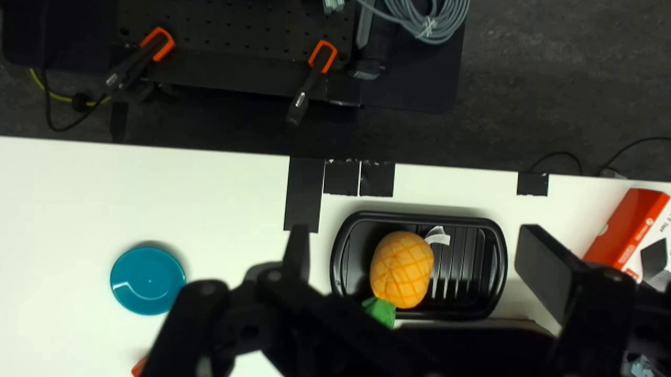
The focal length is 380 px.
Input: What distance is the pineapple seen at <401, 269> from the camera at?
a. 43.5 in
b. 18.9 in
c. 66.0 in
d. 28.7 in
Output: b
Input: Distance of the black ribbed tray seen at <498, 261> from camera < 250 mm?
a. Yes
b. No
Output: b
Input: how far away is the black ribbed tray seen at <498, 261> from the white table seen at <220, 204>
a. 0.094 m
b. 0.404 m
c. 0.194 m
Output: b
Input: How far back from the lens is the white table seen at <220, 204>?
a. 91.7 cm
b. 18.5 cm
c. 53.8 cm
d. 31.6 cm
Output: c
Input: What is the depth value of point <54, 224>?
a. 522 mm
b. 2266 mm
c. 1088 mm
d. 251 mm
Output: a
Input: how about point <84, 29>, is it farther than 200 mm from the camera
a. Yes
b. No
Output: a
